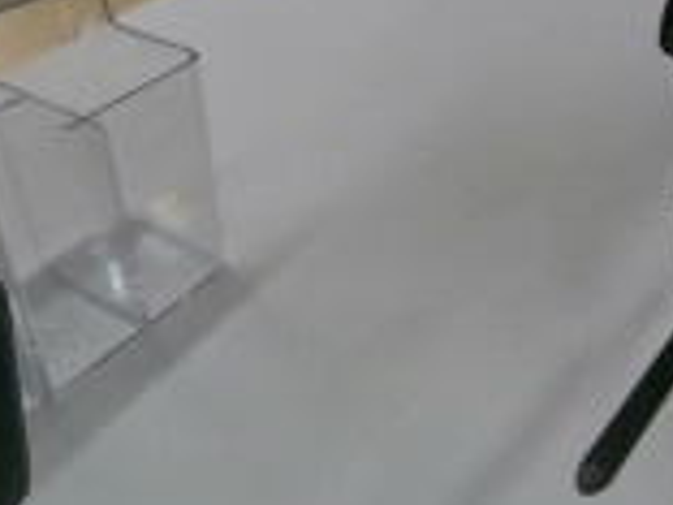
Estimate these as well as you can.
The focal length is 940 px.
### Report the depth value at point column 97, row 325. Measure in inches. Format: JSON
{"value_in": 11.9}

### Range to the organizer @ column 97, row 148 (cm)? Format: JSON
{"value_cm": 27.4}

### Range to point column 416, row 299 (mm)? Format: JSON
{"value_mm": 330}

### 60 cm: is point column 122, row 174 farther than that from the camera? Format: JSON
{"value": false}

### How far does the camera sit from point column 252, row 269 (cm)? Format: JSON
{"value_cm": 34.7}

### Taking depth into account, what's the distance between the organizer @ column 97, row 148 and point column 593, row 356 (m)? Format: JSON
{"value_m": 0.169}

